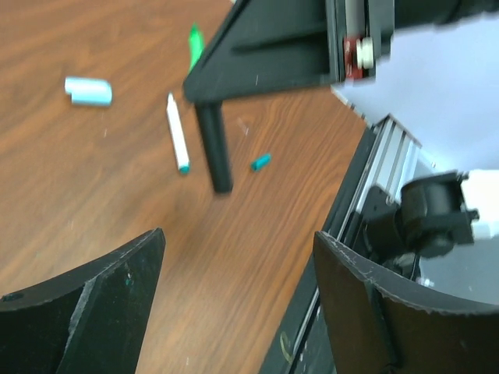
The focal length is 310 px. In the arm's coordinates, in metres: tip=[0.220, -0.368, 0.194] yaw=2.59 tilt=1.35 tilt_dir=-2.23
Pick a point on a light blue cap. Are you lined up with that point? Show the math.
Light blue cap: pixel (87, 91)
Going straight down, the gripper lands at: (162, 293)
Gap right in the image ≈ -0.111 m
Gap up in the image ≈ 0.198 m
Image right, in the arm's axes = (cos(yaw), sin(yaw)) = (cos(2.59), sin(2.59)) = (-0.852, 0.524)
Image up, in the arm's axes = (-sin(yaw), cos(yaw)) = (-0.524, -0.852)
Move = gap right × image right + gap up × image up = -0.111 × (-0.852, 0.524) + 0.198 × (-0.524, -0.852) = (-0.009, -0.227) m
Target = tip + move = (0.220, -0.368) + (-0.009, -0.227) = (0.211, -0.595) m
Length of the move = √((-0.009)² + (-0.227)²) = 0.227 m
Lined up (within 0.02 m)? 0.227 ≥ 0.02, so no
